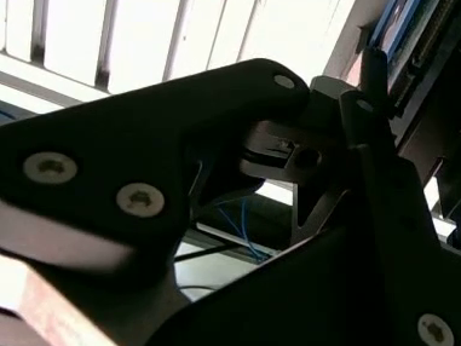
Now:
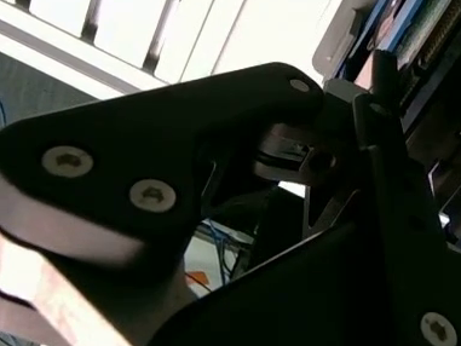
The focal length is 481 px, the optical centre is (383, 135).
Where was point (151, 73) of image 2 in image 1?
hidden
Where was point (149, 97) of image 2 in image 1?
on the gripper
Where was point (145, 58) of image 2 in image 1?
hidden
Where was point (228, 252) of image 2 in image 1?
hidden
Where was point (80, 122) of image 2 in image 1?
on the gripper
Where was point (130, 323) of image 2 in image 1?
on the gripper
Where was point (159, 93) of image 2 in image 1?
on the gripper
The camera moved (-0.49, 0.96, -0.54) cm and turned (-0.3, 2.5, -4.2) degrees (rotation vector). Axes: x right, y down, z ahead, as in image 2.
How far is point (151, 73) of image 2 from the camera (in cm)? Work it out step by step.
Match in image 1: hidden, so can't triangulate
Estimated depth: about 31.1 cm
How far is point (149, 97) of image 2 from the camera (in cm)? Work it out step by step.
Match in image 1: it moves with the camera, so can't triangulate
Estimated depth: about 8.6 cm
